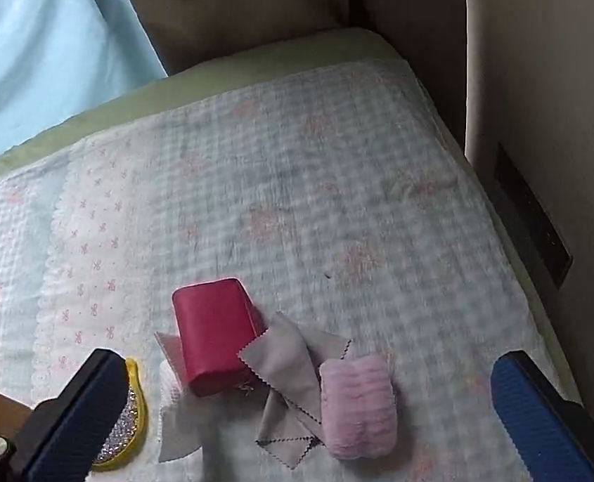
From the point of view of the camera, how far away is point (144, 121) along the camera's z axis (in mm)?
637

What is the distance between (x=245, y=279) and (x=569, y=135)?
0.43 meters

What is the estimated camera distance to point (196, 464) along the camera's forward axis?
340 mm

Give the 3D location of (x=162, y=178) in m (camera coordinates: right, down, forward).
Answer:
(-0.181, -0.083, 0.558)

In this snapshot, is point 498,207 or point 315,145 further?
point 498,207

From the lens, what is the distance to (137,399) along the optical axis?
381 millimetres

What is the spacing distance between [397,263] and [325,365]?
128 mm

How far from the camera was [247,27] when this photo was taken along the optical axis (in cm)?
68.2

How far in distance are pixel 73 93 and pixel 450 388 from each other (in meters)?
1.04

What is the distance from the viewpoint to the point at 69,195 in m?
0.60

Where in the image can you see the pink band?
[360,409]

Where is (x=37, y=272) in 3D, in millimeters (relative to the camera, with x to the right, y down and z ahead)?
(-365, 45, 528)

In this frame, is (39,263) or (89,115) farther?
(89,115)

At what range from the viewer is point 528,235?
0.66m

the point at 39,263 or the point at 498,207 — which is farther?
the point at 498,207

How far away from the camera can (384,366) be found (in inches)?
12.78

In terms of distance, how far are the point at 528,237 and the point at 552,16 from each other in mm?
383

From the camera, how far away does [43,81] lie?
0.89 metres
